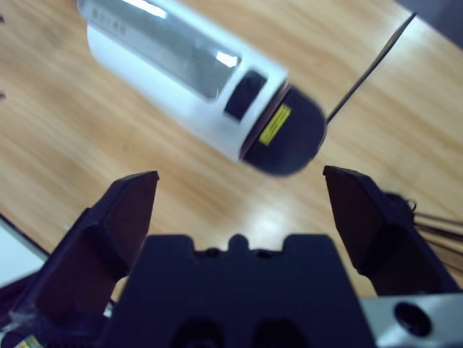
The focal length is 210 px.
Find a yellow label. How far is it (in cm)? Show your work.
Position in the image: (275, 123)
Edges: (262, 142), (287, 106)
Span in the image = sqrt((287 - 262)^2 + (142 - 106)^2) = 44 px
Real span: about 4.9 cm
Distance from the camera = focal length * real span / span in the image = 210 * 4.9 / 44 = 23.4 cm
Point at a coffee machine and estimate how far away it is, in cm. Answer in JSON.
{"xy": [181, 69], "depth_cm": 19.7}
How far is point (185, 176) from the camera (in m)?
0.42
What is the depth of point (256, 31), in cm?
40.3
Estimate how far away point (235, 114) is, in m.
0.20
